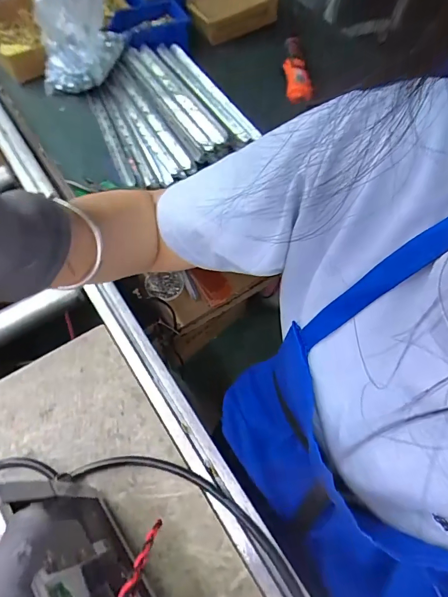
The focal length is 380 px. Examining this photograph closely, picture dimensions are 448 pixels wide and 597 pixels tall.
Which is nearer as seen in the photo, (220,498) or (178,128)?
(220,498)

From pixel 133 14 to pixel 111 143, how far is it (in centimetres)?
34.6

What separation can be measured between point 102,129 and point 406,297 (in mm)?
672

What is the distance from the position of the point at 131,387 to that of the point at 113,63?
0.621 m

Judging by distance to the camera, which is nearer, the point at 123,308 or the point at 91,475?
the point at 91,475

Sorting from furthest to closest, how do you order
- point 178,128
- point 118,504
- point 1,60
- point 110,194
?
1. point 1,60
2. point 178,128
3. point 118,504
4. point 110,194

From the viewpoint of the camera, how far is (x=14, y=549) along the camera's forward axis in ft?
0.703

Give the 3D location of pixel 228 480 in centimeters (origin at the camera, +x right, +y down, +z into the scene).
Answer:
(0.6, 22.2, 46.9)

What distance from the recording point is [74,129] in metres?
0.730

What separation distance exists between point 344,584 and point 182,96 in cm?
78.9

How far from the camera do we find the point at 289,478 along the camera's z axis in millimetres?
484

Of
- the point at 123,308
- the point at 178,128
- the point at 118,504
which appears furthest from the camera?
the point at 178,128

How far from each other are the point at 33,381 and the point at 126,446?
15.9 centimetres

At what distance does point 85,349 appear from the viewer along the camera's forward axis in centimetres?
53.5

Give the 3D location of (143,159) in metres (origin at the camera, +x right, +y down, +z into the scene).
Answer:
(-0.143, -0.247, 0.683)

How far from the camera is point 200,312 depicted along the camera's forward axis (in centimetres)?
97.4

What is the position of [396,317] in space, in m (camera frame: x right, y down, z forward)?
(0.104, 0.011, 0.232)

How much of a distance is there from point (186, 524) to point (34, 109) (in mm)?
748

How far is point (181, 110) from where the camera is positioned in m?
0.699

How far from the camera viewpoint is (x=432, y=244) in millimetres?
210

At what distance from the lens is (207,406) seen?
133.6 centimetres

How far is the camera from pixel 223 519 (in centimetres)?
44.7

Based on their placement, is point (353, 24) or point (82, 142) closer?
point (82, 142)
